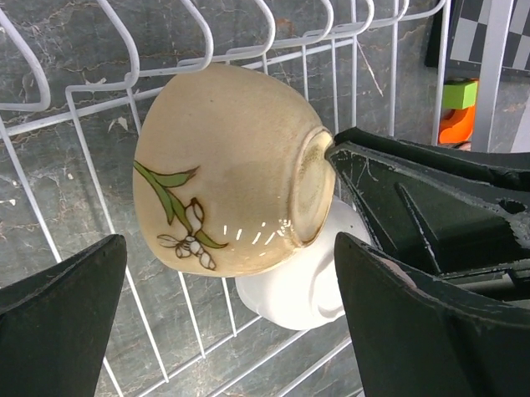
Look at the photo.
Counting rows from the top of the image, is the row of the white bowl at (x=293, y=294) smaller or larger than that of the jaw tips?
larger

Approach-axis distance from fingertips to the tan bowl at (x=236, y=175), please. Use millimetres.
approximately 23 mm

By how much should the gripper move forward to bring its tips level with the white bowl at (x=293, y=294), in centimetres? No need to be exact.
approximately 2 cm

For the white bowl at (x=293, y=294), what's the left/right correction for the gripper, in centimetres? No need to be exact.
right 4 cm

